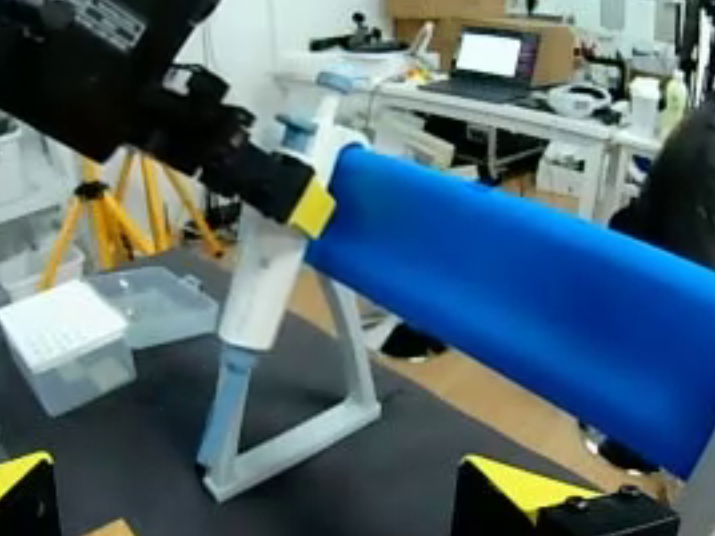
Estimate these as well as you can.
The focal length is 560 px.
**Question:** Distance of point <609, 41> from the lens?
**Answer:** 3.428 m.

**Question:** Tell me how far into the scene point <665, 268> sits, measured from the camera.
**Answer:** 0.173 m.

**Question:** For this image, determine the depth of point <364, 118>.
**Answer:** 3.137 m.

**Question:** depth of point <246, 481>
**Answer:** 0.406 m.

